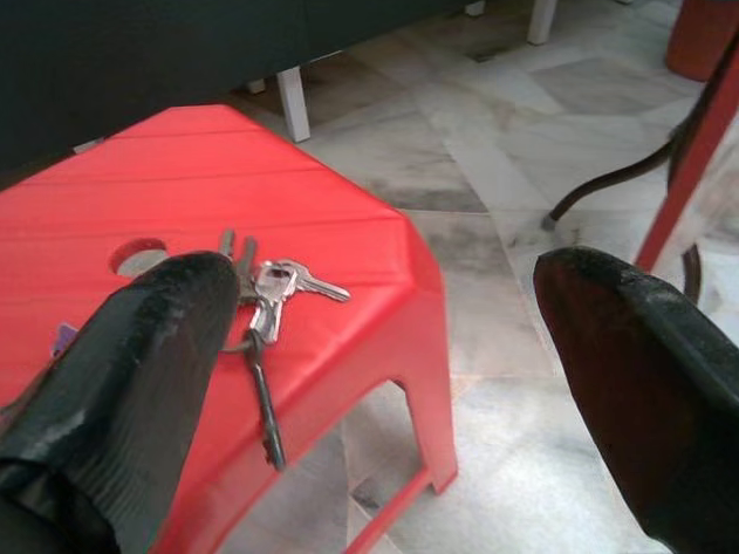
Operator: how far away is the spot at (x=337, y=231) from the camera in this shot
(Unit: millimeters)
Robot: 260 millimeters
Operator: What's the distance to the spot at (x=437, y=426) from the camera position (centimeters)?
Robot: 43 centimeters
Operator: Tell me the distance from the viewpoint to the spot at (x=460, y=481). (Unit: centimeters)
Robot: 60 centimeters
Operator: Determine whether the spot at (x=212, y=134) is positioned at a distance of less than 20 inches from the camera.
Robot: Yes
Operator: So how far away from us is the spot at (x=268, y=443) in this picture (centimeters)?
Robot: 20 centimeters
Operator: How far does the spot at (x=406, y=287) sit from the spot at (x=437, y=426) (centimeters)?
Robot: 23 centimeters
